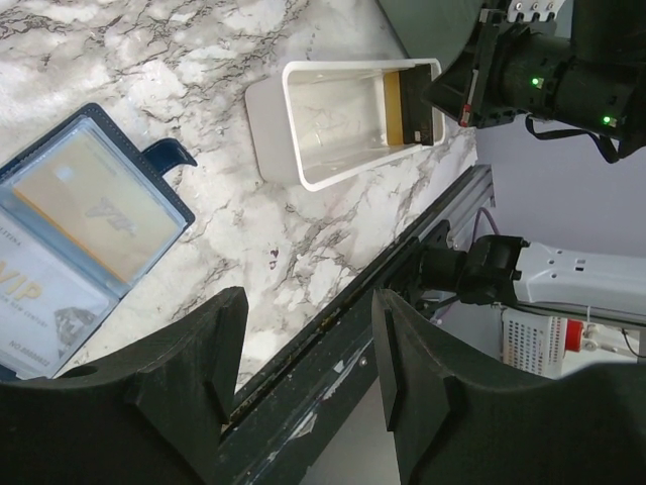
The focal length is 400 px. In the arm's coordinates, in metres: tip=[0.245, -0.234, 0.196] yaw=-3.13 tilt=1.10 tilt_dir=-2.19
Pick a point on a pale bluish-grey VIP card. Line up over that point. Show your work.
Pale bluish-grey VIP card: pixel (35, 303)
Where the gripper would land: (120, 264)
Offset right in the image ≈ -0.047 m
Offset up in the image ≈ -0.019 m
Image right, in the arm's axes = (cos(yaw), sin(yaw)) = (cos(-3.13), sin(-3.13)) = (-1.000, -0.012)
Image up, in the arm's axes = (-sin(yaw), cos(yaw)) = (0.012, -1.000)
Move = offset right * image right + offset up * image up = -0.047 * (-1.000, -0.012) + (-0.019) * (0.012, -1.000) = (0.047, 0.020) m
New position = tip + move = (0.245, -0.234) + (0.047, 0.020) = (0.292, -0.214) m
Distance to move = sqrt(0.047^2 + 0.020^2) = 0.051 m
Lined up before moving (within 0.02 m)? 0.051 >= 0.02, so no
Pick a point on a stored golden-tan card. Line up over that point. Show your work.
Stored golden-tan card: pixel (91, 208)
Where the gripper would land: (120, 264)
Offset right in the image ≈ -0.018 m
Offset up in the image ≈ 0.036 m
Image right, in the arm's axes = (cos(yaw), sin(yaw)) = (cos(-3.13), sin(-3.13)) = (-1.000, -0.012)
Image up, in the arm's axes = (-sin(yaw), cos(yaw)) = (0.012, -1.000)
Move = offset right * image right + offset up * image up = -0.018 * (-1.000, -0.012) + 0.036 * (0.012, -1.000) = (0.018, -0.036) m
New position = tip + move = (0.245, -0.234) + (0.018, -0.036) = (0.263, -0.270) m
Distance to move = sqrt(0.018^2 + (-0.036)^2) = 0.040 m
Lined up before moving (within 0.02 m)? 0.040 >= 0.02, so no
